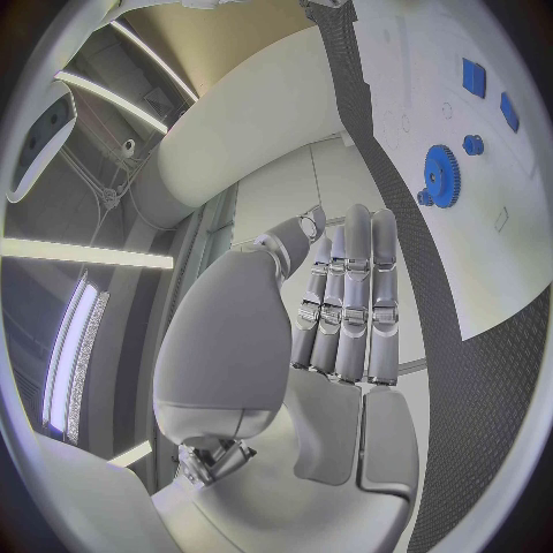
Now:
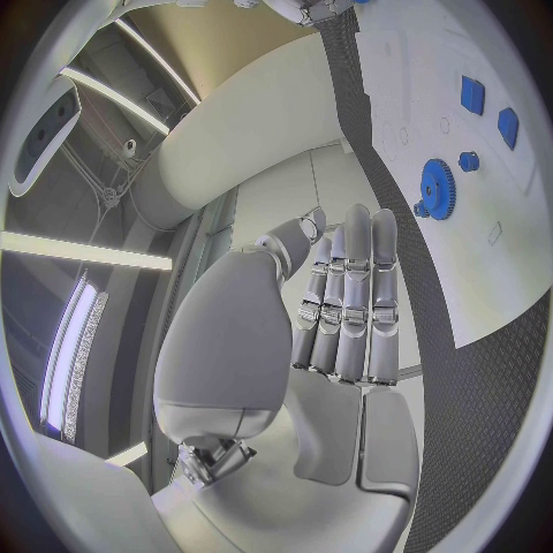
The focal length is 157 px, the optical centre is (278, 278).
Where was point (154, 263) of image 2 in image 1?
[156, 262]
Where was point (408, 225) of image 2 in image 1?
[411, 214]
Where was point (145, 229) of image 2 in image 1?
[146, 229]
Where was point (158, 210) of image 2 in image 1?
[158, 209]
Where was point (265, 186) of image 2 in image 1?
[265, 181]
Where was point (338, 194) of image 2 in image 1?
[339, 187]
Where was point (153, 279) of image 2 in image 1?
[155, 278]
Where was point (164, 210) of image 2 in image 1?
[164, 209]
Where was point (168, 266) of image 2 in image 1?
[170, 265]
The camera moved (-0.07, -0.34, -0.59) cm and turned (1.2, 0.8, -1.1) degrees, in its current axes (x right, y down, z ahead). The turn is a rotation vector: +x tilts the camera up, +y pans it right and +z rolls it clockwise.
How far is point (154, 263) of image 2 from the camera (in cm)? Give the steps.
In image 1: (156, 262)
Lens distortion: too large to triangulate
Depth ≈ 107.5 cm
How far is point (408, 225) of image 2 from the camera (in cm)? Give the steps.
In image 1: (411, 214)
Lens distortion: too large to triangulate
Depth ≈ 22.6 cm
